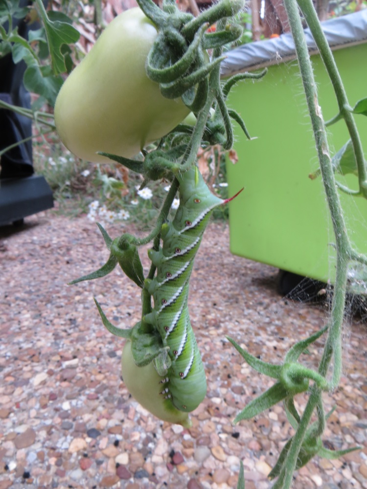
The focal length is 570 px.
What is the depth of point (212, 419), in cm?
40.1
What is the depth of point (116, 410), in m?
0.408
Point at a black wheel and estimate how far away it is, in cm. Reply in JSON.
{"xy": [300, 287], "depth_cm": 60.1}
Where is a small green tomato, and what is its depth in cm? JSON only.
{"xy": [149, 389], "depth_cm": 18.6}
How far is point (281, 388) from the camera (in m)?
0.160
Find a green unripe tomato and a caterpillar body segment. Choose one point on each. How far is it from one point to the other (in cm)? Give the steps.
Green unripe tomato: pixel (115, 94), depth ≈ 14.9 cm
Caterpillar body segment: pixel (177, 291), depth ≈ 19.4 cm
Offset across the image ≈ 5.8 cm
Depth offset = 19.4 - 14.9 = 4.5 cm
Total distance = √(offset across the image² + depth offset²) = √(5.8² + 4.5²) = 7.3 cm
